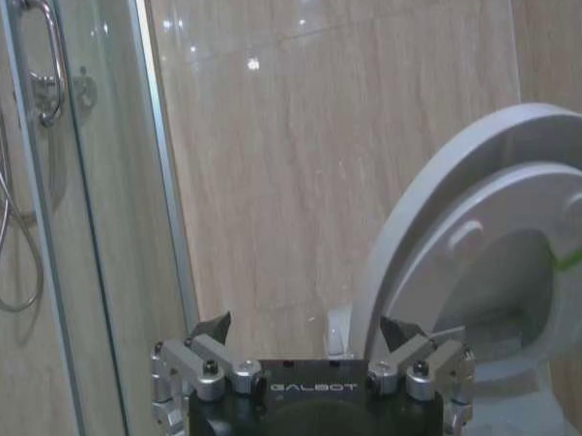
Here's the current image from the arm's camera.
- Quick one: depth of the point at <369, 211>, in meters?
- That's 0.974 m.
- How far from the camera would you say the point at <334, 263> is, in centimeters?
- Looks like 97.4 cm.
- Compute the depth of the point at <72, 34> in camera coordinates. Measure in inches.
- Its depth is about 24.3 in.
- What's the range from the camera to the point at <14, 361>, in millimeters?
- That's 979 mm.
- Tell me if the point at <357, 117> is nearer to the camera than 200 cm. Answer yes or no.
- yes
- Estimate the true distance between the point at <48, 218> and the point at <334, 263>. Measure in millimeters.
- About 709 mm apart.
